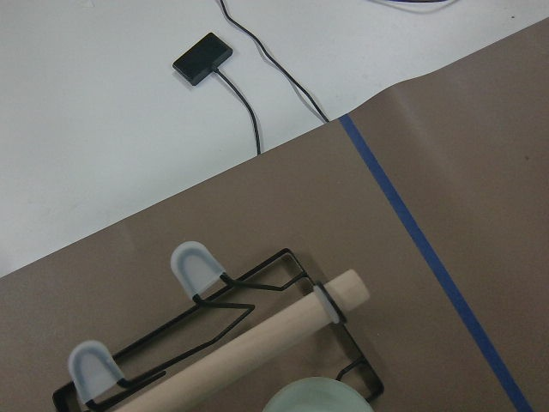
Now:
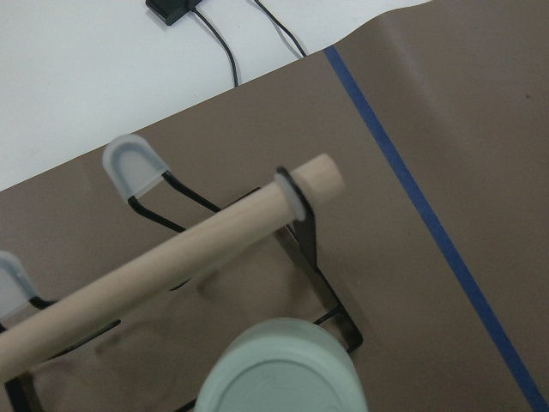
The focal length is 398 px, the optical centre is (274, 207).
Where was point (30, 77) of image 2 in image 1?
[69, 136]
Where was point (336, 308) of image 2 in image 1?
[359, 359]
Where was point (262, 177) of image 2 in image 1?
[287, 237]
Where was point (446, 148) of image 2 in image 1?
[453, 207]
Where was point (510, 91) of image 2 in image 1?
[511, 153]
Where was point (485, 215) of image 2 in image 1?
[491, 270]
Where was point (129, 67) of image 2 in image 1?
[159, 125]
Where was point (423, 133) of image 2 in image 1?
[432, 194]
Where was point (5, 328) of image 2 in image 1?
[97, 404]
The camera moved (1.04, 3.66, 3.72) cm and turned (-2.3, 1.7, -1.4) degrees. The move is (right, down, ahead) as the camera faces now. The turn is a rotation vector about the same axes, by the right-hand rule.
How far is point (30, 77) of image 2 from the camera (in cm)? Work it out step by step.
In image 1: (69, 136)
Lens distortion: small
Corrected for the turn = (69, 136) rotated by (2.3, -1.7, 1.4) degrees = (54, 113)
Parallax in y = 113 - 77 = 36 px
Pixels from centre = 113 - 207 = -94 px
Depth = (focal length * move down - pixels from centre * move ahead) / parallax = (398 * 3.66 - (-94) * 3.72) / 36 = (1456.68 - (-349.68)) / 36 = 1806.36 / 36 = 50.2 cm
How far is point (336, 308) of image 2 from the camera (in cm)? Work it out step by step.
In image 1: (359, 359)
Lens distortion: small
Corrected for the turn = (359, 359) rotated by (2.3, -1.7, 1.4) degrees = (342, 342)
Parallax in y = 342 - 308 = 34 px
Pixels from centre = 342 - 207 = 135 px
Depth = (focal length * move down - pixels from centre * move ahead) / parallax = (398 * 3.66 - 135 * 3.72) / 34 = (1456.68 - 502.2) / 34 = 954.48 / 34 = 28.1 cm
